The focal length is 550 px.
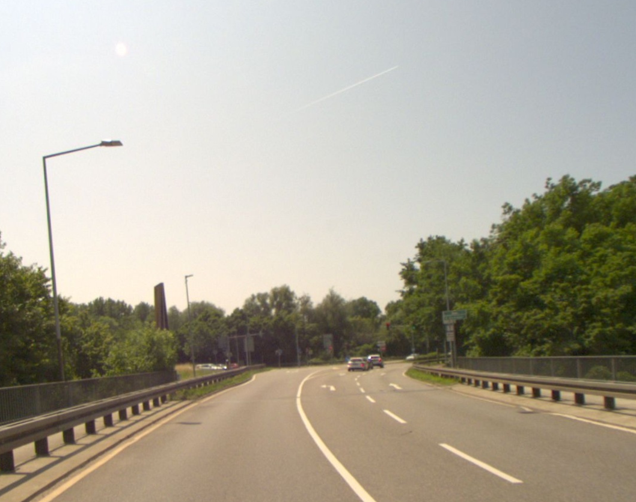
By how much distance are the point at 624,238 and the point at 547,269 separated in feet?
21.3

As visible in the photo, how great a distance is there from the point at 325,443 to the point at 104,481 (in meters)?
3.93

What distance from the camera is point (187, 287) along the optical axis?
1669 inches

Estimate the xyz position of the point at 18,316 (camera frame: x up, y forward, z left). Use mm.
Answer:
(-1934, 15942, 9506)

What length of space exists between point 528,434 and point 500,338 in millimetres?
28210

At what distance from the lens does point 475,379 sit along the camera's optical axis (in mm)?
26052

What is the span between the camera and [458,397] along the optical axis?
18077 millimetres

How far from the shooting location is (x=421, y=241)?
6171cm

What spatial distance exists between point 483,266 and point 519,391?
24978mm

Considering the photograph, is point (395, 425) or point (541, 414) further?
point (541, 414)

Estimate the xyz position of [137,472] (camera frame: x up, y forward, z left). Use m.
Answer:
(-3.32, 7.53, 2.74)

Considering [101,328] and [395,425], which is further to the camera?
[101,328]

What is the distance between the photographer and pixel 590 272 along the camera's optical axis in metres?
37.0

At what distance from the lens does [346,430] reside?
10.6 m

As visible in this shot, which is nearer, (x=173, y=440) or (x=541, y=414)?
(x=173, y=440)

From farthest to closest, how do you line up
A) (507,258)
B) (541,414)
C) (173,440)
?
(507,258)
(541,414)
(173,440)

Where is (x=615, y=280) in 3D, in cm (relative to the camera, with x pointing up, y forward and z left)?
(-207, 3467, -1633)

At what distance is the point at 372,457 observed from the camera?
8.02 meters

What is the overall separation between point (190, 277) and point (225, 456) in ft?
117

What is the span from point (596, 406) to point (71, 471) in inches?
464

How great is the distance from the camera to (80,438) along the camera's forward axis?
10.5m

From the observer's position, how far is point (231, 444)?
9032 mm

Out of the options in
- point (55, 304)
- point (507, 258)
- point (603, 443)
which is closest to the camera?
point (603, 443)
